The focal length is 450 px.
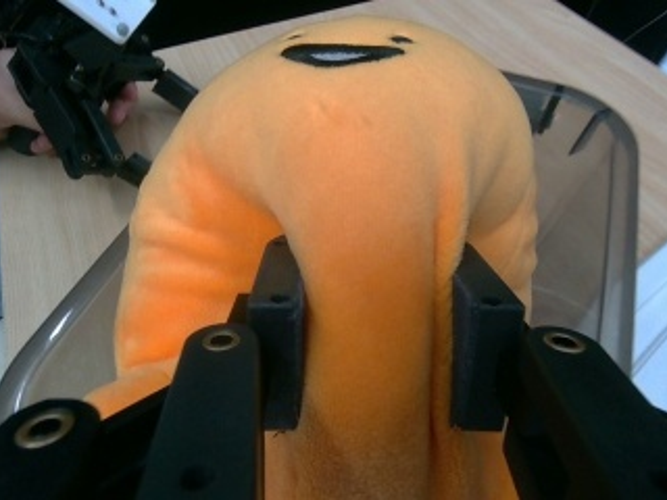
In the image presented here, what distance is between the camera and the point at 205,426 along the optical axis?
5.3 cm

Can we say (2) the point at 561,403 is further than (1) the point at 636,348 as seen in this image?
No

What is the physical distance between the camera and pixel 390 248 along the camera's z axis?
0.080 m

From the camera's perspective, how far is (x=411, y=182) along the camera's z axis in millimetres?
80

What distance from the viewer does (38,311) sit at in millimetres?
279

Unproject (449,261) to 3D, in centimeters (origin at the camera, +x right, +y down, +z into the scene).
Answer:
(2.2, 0.2, 8.5)

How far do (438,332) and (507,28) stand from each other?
0.502m

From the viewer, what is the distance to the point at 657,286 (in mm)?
302

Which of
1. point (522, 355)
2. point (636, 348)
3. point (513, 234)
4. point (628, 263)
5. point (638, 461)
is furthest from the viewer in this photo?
point (636, 348)

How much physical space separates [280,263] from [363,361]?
24 millimetres

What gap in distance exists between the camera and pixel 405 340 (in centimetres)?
8.2

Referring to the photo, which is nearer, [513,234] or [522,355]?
[522,355]

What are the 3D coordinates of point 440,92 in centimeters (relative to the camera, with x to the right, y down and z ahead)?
(2.1, -3.0, 8.7)

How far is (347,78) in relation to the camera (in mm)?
83

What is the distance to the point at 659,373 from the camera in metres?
0.268

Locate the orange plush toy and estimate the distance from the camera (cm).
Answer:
(369, 209), 7.8 cm

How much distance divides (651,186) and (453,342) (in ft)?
1.177

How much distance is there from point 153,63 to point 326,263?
1.109 ft
